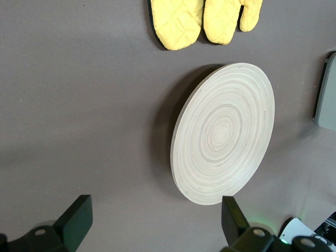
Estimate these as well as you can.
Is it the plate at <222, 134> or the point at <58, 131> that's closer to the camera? the point at <58, 131>
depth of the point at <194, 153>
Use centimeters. 42.6 cm
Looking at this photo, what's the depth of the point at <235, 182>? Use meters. 0.512 m
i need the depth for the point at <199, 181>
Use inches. 17.7 in
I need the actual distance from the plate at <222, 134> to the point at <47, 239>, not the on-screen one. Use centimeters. 40.9 cm
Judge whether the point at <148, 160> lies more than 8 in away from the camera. yes
